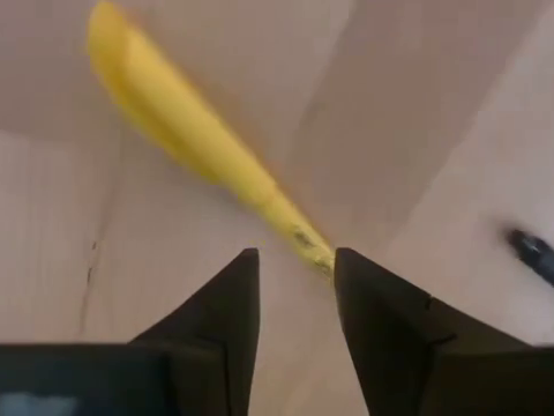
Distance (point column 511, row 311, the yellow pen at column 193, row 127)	14.0 centimeters
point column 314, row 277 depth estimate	12.8 centimeters
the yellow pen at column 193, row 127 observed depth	9.0 centimeters
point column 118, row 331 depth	12.6 centimeters
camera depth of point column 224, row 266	8.9 centimeters
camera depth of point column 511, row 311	15.0 centimeters
